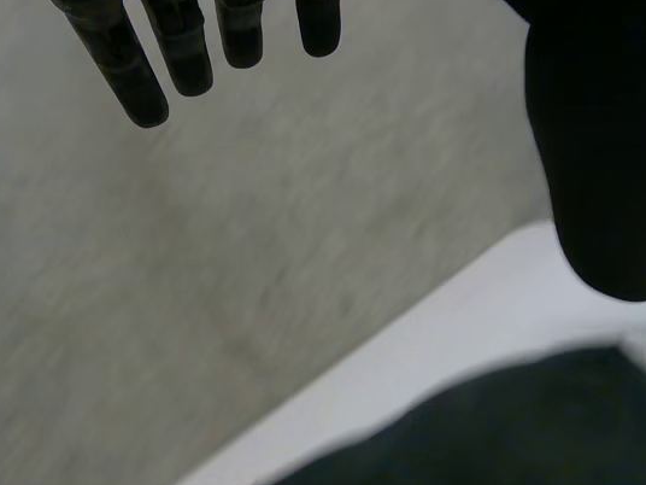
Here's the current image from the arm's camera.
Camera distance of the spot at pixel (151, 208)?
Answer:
0.641 meters
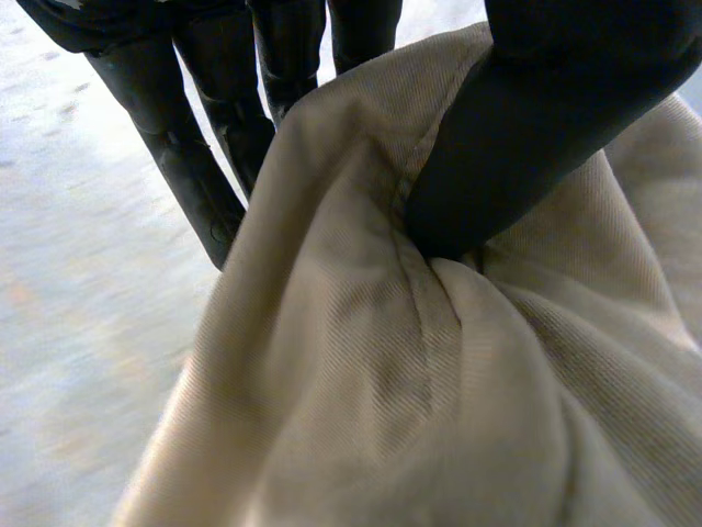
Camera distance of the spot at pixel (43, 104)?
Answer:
0.560 meters
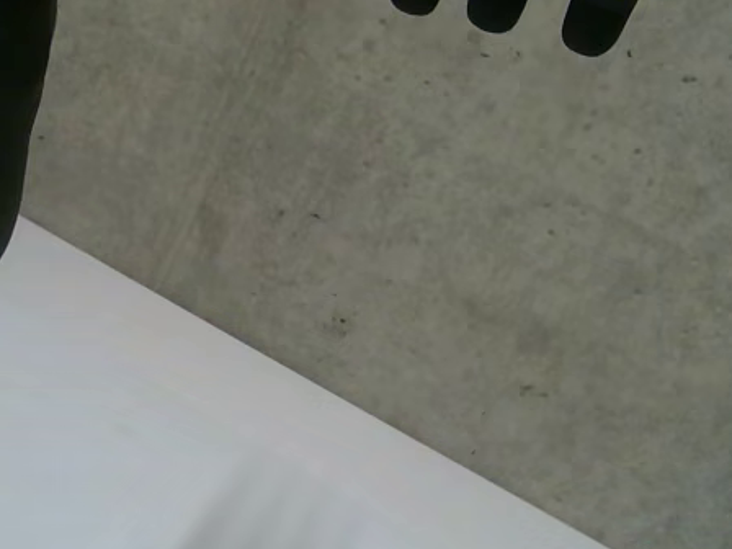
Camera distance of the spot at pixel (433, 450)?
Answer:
0.717 meters
